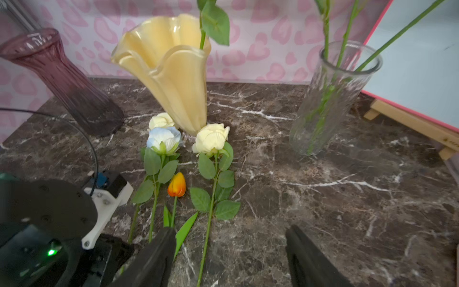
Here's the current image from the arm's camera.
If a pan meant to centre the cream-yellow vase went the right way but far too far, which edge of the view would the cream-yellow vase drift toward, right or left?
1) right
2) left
1) right
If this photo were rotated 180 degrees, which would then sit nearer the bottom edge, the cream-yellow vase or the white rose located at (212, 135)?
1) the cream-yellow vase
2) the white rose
1) the cream-yellow vase
